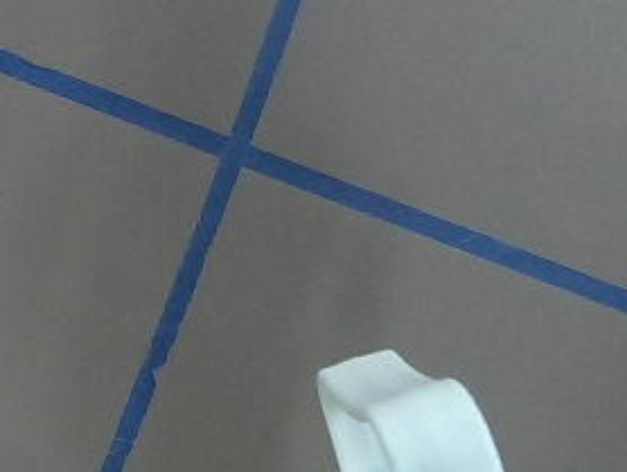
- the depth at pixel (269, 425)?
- 46.2 centimetres.
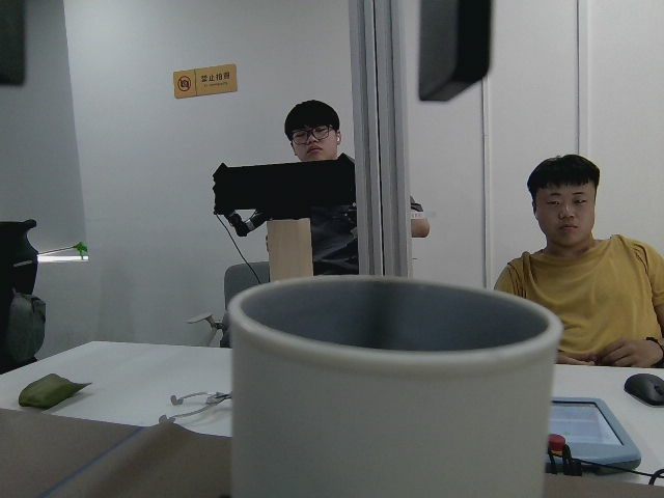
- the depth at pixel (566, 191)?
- 144.8 centimetres.
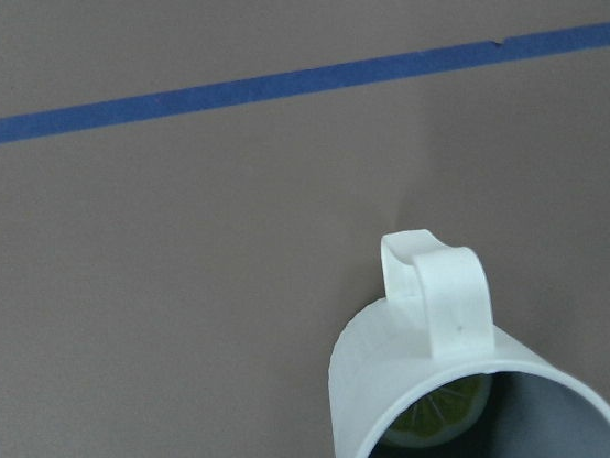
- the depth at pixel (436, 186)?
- 22.2 centimetres.
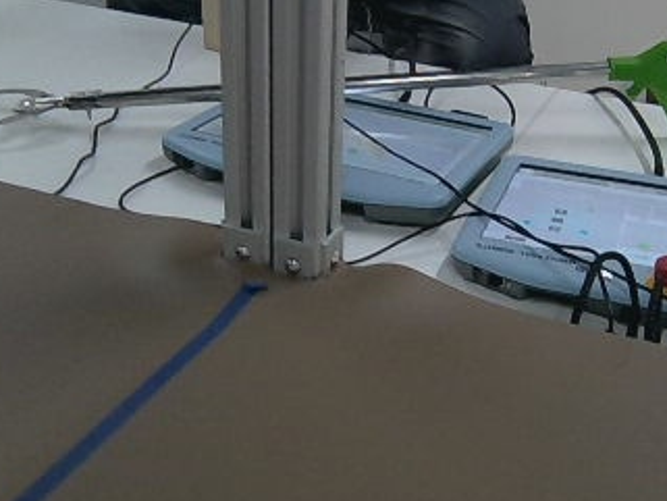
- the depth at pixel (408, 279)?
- 57.0 centimetres.
